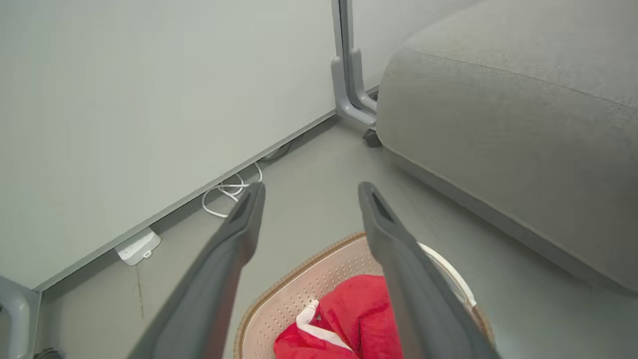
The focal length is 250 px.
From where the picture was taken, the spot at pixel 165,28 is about 440 millimeters away.
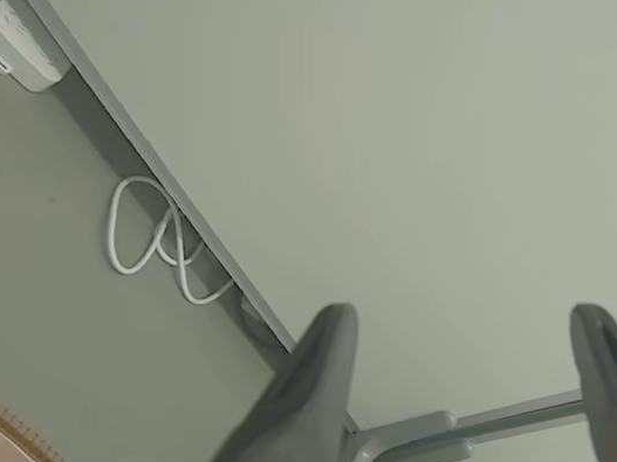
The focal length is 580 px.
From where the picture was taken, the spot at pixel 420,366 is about 848 millimeters away.
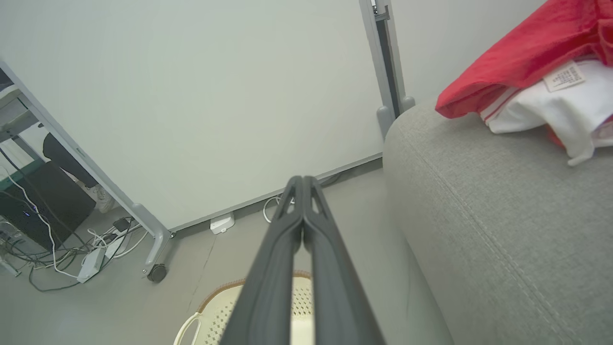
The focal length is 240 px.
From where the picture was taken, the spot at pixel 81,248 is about 1281 millimeters away.
